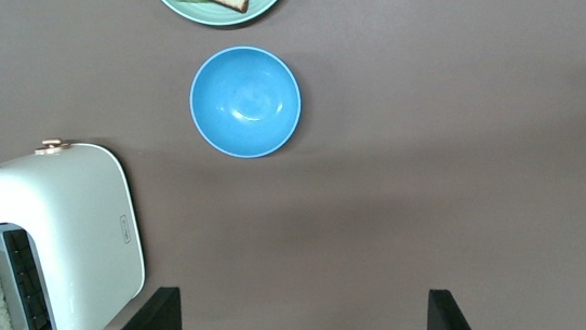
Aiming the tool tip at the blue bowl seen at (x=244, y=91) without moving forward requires 10.6 cm to the left and 9.1 cm up.
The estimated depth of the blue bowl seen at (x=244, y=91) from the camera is 54.8 cm.
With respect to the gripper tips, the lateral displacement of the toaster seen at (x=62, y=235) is 27.3 cm to the left.
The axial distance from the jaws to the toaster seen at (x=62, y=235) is 26.5 cm.
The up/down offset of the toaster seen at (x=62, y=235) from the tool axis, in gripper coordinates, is 6.1 cm down.
